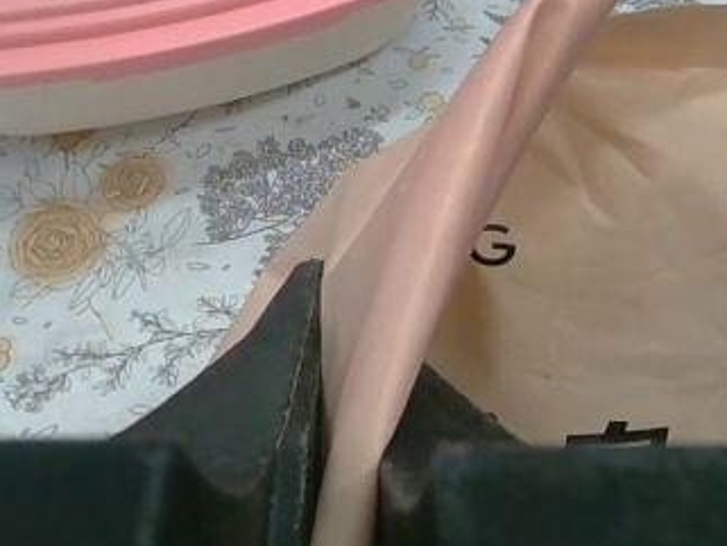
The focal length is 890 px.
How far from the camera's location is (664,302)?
143 millimetres

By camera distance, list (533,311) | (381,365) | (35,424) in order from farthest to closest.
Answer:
(35,424) > (533,311) > (381,365)

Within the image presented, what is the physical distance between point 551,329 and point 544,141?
3.2 centimetres

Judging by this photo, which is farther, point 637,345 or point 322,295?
point 637,345

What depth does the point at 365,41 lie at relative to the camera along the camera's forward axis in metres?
0.390

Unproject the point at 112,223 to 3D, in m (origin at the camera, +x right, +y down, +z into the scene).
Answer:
(-0.106, -0.021, 0.371)

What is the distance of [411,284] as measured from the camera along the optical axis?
0.092 metres

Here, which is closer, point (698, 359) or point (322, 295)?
point (322, 295)

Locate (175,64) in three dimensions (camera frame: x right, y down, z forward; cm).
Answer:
(-6.9, -7.6, 31.8)

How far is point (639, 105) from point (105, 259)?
0.906 feet

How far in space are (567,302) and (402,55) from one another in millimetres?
302

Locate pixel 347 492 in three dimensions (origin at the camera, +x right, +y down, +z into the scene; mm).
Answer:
(-1, 20, 84)

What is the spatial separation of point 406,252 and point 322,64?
12.41 inches

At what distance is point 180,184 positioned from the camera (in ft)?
1.253

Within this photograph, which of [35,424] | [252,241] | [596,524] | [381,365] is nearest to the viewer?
[596,524]

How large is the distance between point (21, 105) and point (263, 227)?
0.358 ft

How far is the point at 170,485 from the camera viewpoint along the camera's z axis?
1.62 inches

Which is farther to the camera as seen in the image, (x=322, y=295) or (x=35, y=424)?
(x=35, y=424)

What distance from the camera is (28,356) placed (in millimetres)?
342

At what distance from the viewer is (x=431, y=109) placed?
1.347 ft

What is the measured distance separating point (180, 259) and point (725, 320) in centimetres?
25.9

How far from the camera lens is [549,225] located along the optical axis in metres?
0.137

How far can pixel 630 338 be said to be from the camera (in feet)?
0.478
